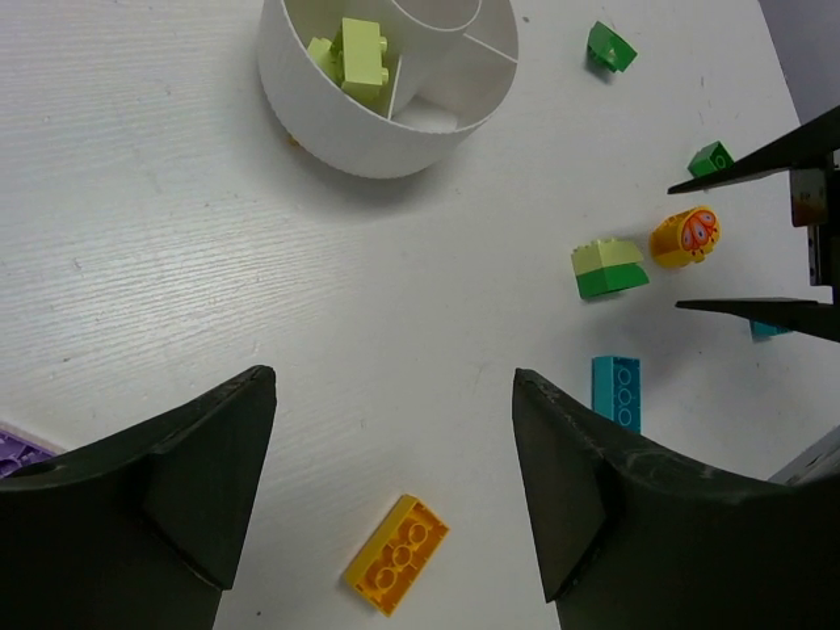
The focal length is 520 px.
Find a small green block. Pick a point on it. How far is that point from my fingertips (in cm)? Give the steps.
Where the fingertips would meet: pixel (391, 378), depth ≈ 14.9 cm
Small green block: pixel (713, 158), depth ≈ 50.3 cm
Ahead = object depth - fingertip depth = 50.3 - 14.9 = 35.4 cm
Right of the fingertips ≈ 30.4 cm
Down from the fingertips ≈ -17.6 cm
Straight-line distance = √(ahead² + right² + down²) = √(35.4² + 30.4² + (-17.6)²) = 49.9 cm
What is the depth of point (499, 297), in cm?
39.8
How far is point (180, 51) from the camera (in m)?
0.32
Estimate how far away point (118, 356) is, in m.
0.28
